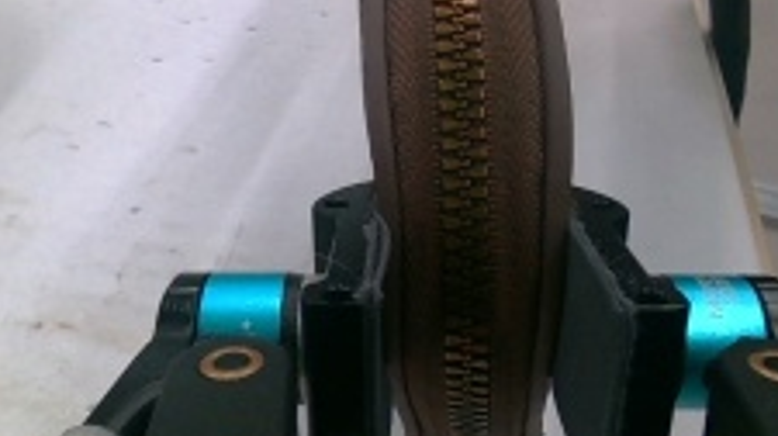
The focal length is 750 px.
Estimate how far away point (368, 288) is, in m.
0.082
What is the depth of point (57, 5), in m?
0.306
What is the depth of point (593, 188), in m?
0.264
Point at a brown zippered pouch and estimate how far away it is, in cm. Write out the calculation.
Position in the image: (465, 88)
Edges: (372, 155), (569, 140)
Apparent size = √((569 - 372)² + (155 - 140)²) = 198 px
Actual size ≈ 2.3 cm
Distance from the camera = focal length × actual size / apparent size = 750 × 2.3 / 198 = 8.7 cm
